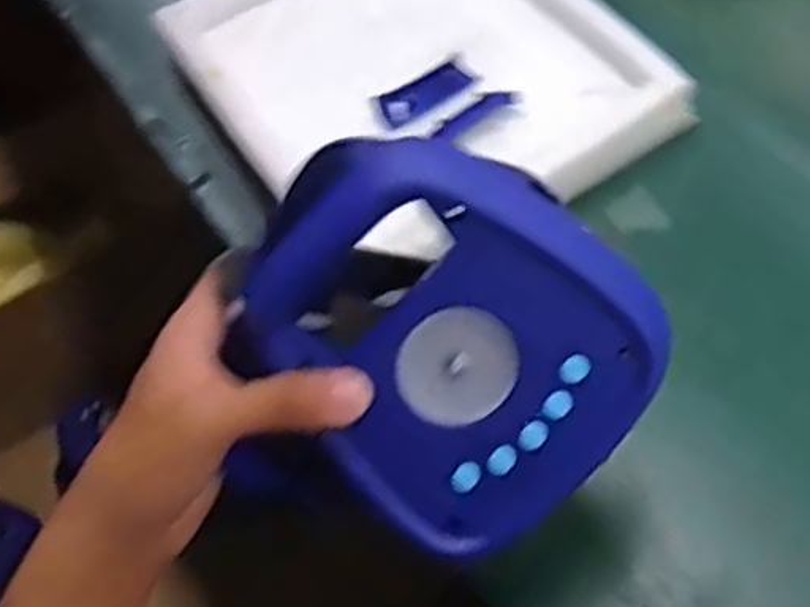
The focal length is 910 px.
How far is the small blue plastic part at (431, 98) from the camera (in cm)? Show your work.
Edge pixels: (379, 121), (472, 72)
Actual size: about 8.1 cm
Apparent size = sqrt((472 - 379)^2 + (121 - 72)^2) = 105 px
Distance = focal length * actual size / apparent size = 910 * 8.1 / 105 = 70.2 cm
